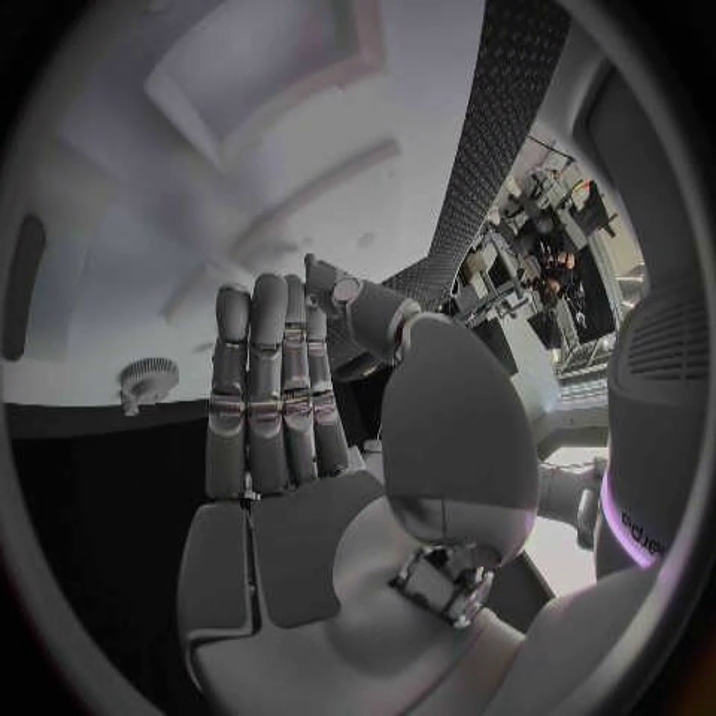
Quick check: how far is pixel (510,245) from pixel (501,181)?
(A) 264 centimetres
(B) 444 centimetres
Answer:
(A) 264 centimetres
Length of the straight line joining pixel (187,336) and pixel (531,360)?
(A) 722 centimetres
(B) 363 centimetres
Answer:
(B) 363 centimetres
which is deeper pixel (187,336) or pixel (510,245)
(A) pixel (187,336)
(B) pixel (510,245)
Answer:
(B) pixel (510,245)
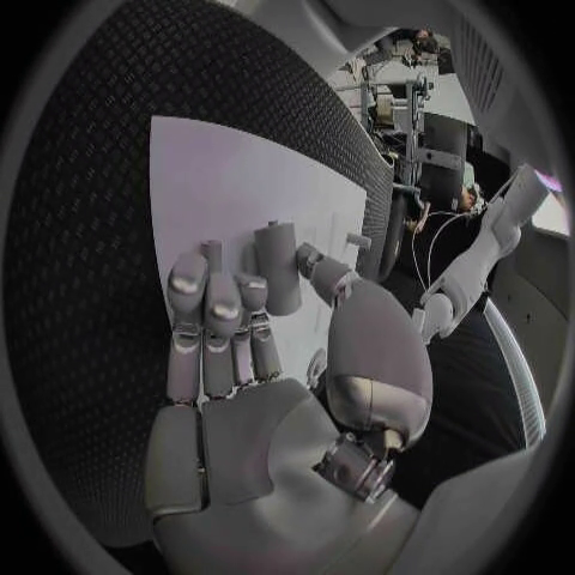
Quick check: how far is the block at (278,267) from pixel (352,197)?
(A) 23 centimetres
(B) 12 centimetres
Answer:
(A) 23 centimetres
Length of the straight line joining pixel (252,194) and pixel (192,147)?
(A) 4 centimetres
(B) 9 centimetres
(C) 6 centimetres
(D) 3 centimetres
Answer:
(C) 6 centimetres
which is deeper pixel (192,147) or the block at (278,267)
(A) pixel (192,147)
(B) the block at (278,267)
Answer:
(B) the block at (278,267)
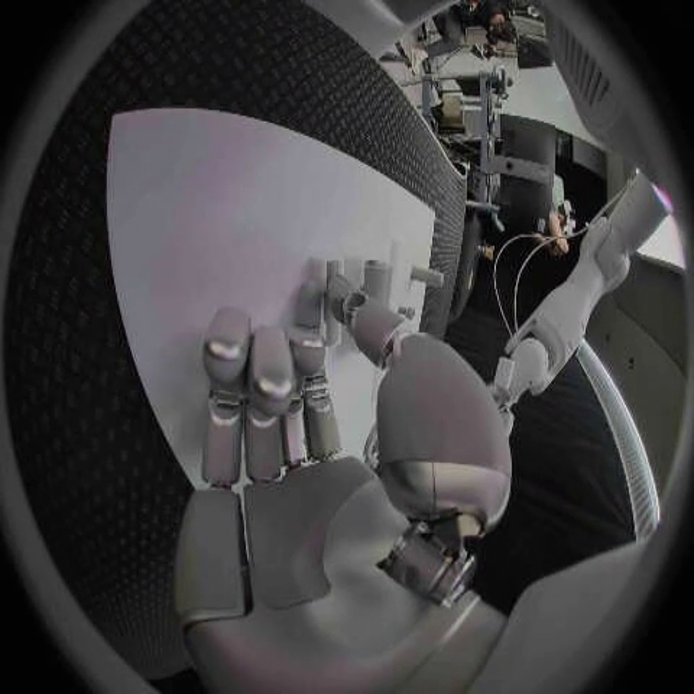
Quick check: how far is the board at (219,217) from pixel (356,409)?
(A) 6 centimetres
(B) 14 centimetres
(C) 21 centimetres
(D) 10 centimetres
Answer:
(C) 21 centimetres
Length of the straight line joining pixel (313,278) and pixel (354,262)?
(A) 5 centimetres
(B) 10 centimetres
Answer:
(A) 5 centimetres
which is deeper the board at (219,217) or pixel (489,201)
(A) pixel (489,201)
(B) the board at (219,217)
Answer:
(A) pixel (489,201)
